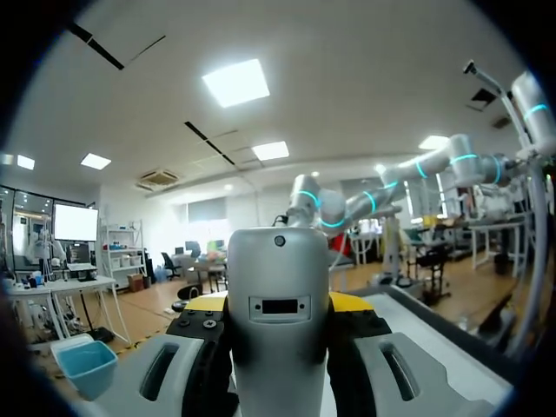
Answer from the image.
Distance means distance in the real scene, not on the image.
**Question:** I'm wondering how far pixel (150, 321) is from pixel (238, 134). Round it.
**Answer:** 307 centimeters

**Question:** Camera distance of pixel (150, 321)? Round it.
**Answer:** 173 centimeters

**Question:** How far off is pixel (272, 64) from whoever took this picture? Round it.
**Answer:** 136 centimeters

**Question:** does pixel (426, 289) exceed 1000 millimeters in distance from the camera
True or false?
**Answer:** True

